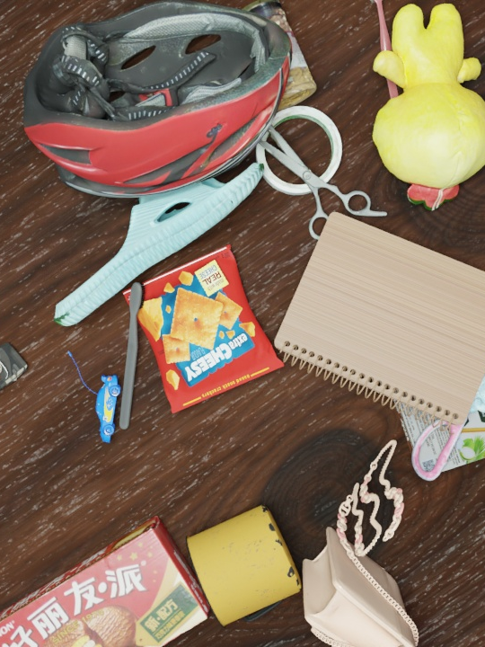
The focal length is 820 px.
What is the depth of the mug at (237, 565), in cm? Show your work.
Edges: (225, 521), (263, 608)
Real size across the view ≈ 10.2 cm
Size in the image = √((263 - 225)² + (608 - 521)²) = 95 px
Distance = focal length × real size / size in the image = 820 × 10.2 / 95 = 88.0 cm
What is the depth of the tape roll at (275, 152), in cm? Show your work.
Edges: (299, 105), (299, 195)
Real size across the view ≈ 9.9 cm
Size in the image = 195 - 105 = 90 px
Distance = focal length × real size / size in the image = 820 × 9.9 / 90 = 90.2 cm
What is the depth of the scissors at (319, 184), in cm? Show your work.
Edges: (266, 132), (385, 216)
Real size across the view ≈ 15.6 cm
Size in the image = √((385 - 266)² + (216 - 132)²) = 146 px
Distance = focal length × real size / size in the image = 820 × 15.6 / 146 = 87.6 cm
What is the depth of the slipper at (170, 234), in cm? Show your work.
Edges: (54, 313), (261, 166)
Real size across the view ≈ 26.6 cm
Size in the image = √((261 - 54)² + (313 - 166)²) = 254 px
Distance = focal length × real size / size in the image = 820 × 26.6 / 254 = 85.9 cm
